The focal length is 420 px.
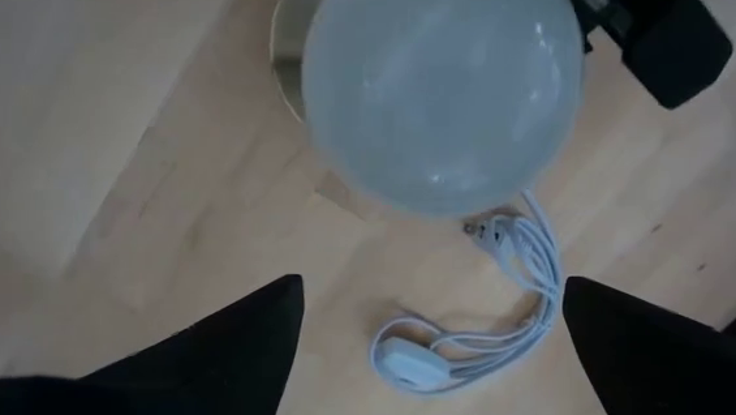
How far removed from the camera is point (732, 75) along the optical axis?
0.258 meters

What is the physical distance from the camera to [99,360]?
0.250 metres

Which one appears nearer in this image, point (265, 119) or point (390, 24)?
point (390, 24)

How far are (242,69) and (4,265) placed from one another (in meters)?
0.156

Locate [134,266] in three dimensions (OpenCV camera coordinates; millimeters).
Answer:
(-125, 32, 233)

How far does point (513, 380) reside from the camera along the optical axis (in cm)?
33.1

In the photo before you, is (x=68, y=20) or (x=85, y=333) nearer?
(x=68, y=20)

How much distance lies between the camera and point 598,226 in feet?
0.942

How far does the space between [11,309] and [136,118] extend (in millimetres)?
126

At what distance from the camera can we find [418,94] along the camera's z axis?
0.308 ft

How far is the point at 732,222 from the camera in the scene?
12.21 inches

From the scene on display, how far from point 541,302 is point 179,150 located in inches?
10.12

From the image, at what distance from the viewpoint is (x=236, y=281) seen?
0.814 ft

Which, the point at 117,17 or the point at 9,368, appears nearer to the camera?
the point at 117,17

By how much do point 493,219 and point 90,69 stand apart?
8.88 inches

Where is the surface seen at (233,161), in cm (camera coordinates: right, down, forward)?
(-6.9, -2.4, 22.1)

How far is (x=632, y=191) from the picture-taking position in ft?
0.919
